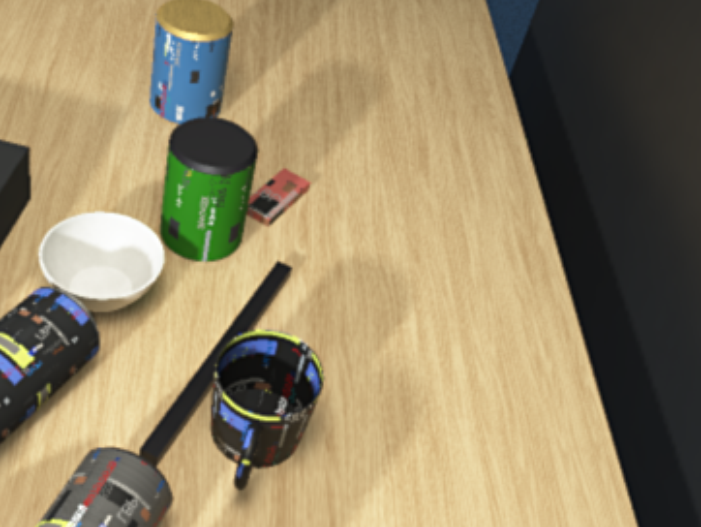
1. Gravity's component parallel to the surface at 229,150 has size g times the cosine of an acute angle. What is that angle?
90°
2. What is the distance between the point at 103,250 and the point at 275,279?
14.8 cm
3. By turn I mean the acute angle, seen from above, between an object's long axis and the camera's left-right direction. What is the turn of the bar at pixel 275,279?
67°
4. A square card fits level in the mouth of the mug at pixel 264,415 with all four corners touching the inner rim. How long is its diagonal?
7.6 cm
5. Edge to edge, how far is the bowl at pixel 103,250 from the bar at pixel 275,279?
6.9 cm
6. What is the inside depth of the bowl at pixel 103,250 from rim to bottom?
4.0 cm
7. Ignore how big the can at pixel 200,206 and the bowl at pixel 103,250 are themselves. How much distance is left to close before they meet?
2.5 cm
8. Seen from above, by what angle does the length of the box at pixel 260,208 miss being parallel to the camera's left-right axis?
60°
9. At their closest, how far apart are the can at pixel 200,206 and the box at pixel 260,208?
1.4 cm
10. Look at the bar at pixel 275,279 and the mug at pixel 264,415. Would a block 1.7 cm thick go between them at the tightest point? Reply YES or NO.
NO
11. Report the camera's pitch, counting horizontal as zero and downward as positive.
44°
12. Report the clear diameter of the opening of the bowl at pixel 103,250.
9.3 cm
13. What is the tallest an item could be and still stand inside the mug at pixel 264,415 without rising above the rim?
6.7 cm
